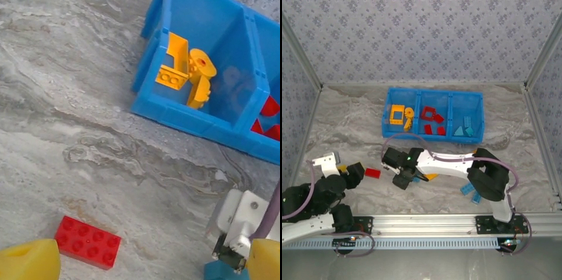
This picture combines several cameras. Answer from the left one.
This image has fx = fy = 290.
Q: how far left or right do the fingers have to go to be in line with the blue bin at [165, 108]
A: Just about 1.5 centimeters right.
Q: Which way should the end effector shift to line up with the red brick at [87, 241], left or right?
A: left
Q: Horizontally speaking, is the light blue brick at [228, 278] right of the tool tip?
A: Yep
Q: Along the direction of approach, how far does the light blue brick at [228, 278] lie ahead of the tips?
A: About 15.4 centimeters along the axis.
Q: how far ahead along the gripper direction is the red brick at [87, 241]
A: The red brick at [87, 241]: 14.8 centimeters.
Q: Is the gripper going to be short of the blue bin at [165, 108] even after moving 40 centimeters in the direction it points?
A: Nope
